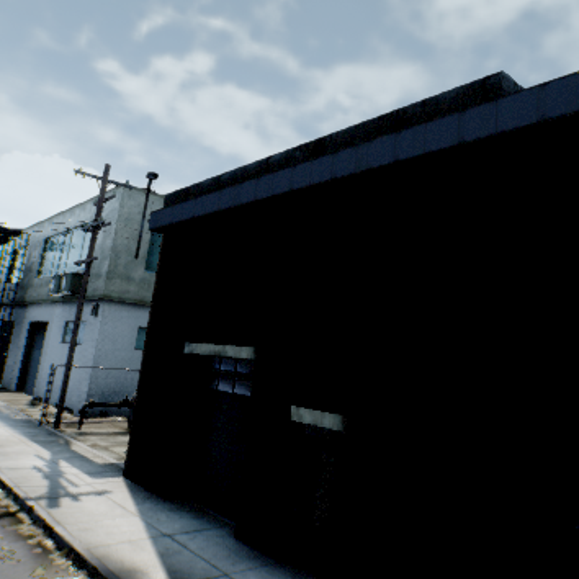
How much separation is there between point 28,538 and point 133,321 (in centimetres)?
1479

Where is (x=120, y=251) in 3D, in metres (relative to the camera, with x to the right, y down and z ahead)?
(-7.29, -1.78, 23.32)

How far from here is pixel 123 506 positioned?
11.0 metres

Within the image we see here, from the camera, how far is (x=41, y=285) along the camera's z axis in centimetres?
3032

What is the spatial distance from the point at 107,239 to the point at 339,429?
60.6 feet

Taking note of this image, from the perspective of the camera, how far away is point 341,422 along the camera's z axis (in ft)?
26.3

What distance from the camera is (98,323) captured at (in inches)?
906

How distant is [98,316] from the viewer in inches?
911

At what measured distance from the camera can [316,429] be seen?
8.77 meters

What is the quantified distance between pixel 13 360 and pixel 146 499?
24.4 m

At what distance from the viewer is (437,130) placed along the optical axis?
569cm

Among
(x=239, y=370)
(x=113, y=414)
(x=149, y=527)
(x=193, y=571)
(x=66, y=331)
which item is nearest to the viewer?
(x=193, y=571)

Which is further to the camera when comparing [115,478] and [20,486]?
[115,478]

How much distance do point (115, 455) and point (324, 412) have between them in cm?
973

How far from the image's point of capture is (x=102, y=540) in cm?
906

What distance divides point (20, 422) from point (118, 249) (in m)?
7.59

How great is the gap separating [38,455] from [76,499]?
4531mm

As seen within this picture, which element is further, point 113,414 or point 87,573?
point 113,414

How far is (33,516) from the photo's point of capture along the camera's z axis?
34.2 ft

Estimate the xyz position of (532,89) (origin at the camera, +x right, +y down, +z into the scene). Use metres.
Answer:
(2.39, -1.98, 4.84)

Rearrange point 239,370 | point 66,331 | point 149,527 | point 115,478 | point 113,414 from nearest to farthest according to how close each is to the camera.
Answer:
point 149,527
point 239,370
point 115,478
point 113,414
point 66,331

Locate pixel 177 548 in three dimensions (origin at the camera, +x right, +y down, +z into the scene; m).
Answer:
(-1.76, 4.11, 8.94)
